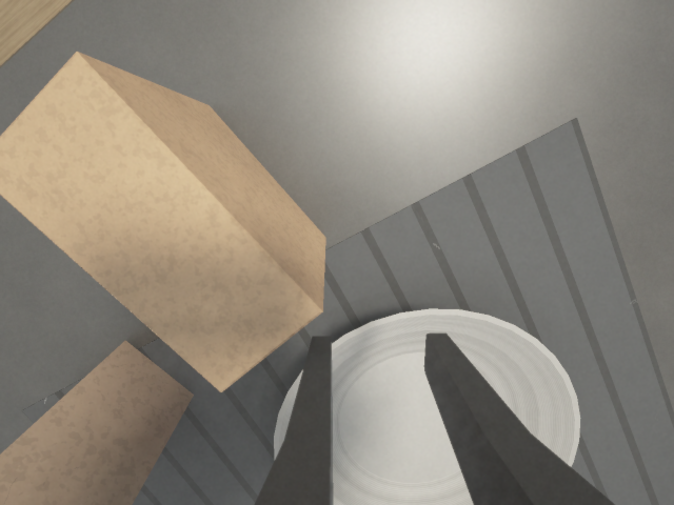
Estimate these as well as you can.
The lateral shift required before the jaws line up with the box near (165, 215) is 6 cm to the left.
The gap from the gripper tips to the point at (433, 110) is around 12 cm.
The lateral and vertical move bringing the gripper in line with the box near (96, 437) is 11 cm to the left and 5 cm down.
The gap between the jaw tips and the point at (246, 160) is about 9 cm.
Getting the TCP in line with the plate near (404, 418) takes 3 cm to the right and 9 cm down.
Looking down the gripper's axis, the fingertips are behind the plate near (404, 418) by 7 cm.
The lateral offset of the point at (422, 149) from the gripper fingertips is 3 cm to the right.
